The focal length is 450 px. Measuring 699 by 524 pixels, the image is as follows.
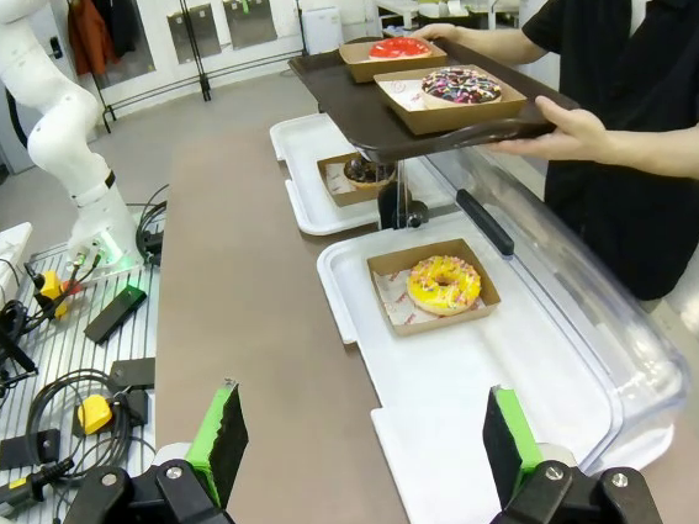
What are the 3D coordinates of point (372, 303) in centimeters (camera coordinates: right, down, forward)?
(3.1, 5.5, 58.7)

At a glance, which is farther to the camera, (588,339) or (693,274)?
(693,274)

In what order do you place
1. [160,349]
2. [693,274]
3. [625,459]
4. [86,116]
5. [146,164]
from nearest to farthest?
[625,459] < [160,349] < [86,116] < [693,274] < [146,164]

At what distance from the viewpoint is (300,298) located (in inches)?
24.48

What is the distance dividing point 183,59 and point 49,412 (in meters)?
3.784

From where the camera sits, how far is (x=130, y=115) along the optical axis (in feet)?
12.338

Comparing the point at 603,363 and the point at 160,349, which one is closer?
the point at 603,363

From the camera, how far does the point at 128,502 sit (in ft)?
0.302

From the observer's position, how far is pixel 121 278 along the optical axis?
926 mm

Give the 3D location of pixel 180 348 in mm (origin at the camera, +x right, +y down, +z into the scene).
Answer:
(-232, 118, 578)

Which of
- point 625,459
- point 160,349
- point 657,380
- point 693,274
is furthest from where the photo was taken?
point 693,274

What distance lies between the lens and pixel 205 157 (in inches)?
39.41

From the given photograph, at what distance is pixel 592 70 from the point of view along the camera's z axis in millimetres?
582

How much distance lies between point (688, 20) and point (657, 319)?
1.511 m

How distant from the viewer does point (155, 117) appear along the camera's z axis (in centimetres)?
353.3

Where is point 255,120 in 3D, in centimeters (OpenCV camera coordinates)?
(-67.9, -103.6, 310.7)

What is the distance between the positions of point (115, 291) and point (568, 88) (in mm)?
981

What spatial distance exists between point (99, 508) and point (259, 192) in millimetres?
793

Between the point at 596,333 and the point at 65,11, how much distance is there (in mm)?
4435

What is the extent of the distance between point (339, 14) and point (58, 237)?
9.895 feet

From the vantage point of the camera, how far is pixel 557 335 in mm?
513

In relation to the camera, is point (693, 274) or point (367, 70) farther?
point (693, 274)

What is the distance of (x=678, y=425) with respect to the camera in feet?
1.298
